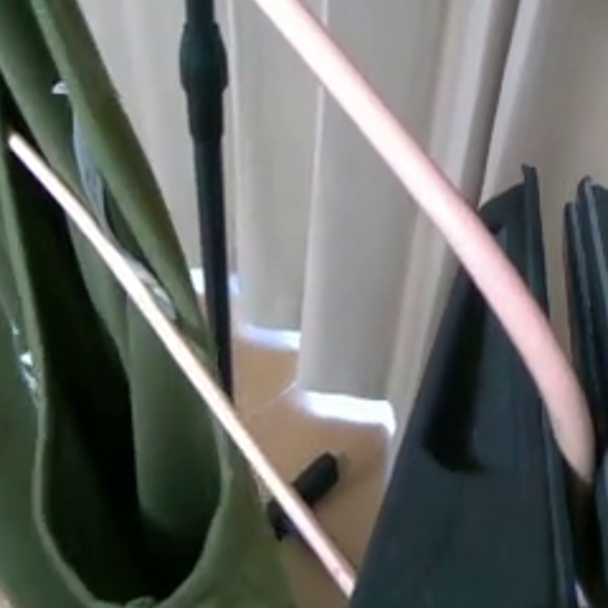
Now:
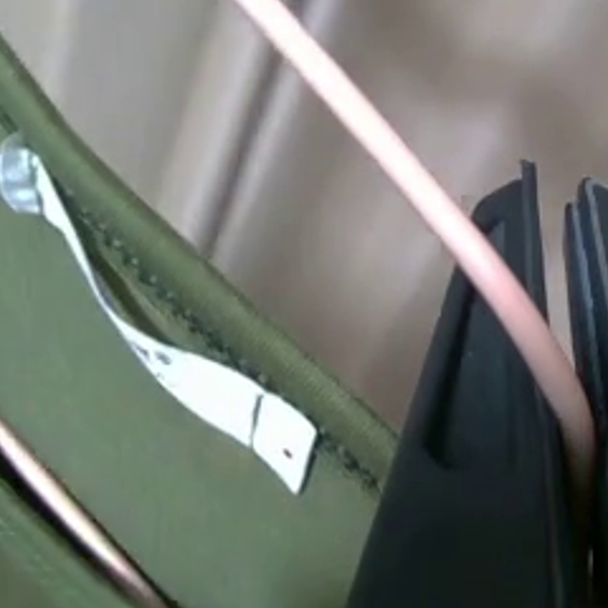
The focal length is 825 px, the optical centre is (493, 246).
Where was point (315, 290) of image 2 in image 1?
hidden
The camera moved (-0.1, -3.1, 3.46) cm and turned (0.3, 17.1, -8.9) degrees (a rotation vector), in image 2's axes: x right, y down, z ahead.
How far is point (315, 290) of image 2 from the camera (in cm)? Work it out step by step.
Same point in image 1: hidden, so can't triangulate
Estimated depth ≈ 75.2 cm
